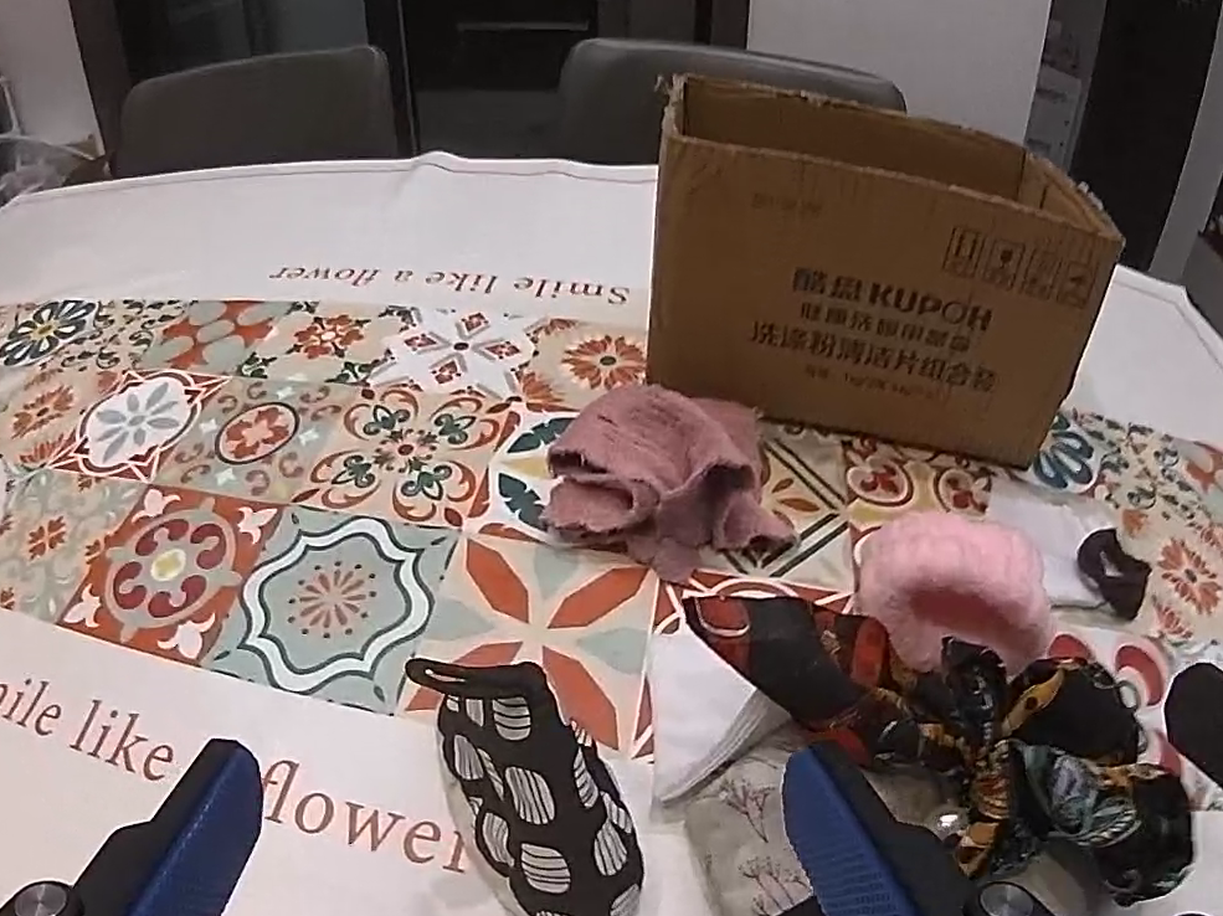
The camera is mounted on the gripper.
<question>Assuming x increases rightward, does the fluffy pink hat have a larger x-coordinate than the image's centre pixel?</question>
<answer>yes</answer>
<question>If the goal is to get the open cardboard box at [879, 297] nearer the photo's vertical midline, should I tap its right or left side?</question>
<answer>right</answer>
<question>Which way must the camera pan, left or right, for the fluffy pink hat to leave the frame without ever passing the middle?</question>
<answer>left</answer>
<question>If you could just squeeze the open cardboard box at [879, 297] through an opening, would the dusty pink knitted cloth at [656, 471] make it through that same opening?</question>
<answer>yes</answer>
